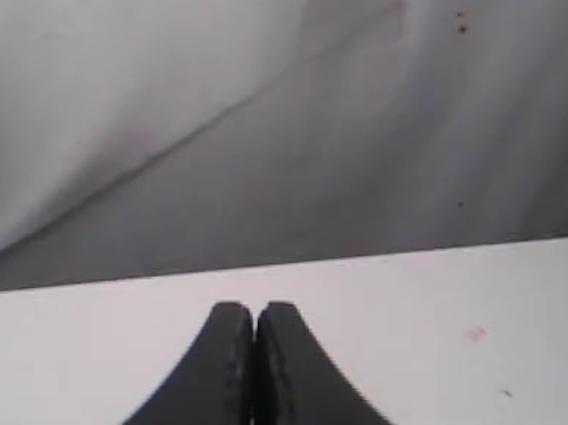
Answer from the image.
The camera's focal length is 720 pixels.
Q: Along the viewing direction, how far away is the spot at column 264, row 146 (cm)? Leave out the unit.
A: 93.6
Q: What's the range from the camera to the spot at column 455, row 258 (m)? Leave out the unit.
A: 0.702
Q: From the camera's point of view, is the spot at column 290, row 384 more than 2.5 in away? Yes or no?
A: Yes
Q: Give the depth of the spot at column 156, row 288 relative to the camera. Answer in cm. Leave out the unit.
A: 74.1
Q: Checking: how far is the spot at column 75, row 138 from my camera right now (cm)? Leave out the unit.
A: 92.7
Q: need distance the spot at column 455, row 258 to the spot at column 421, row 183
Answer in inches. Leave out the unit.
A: 10.3
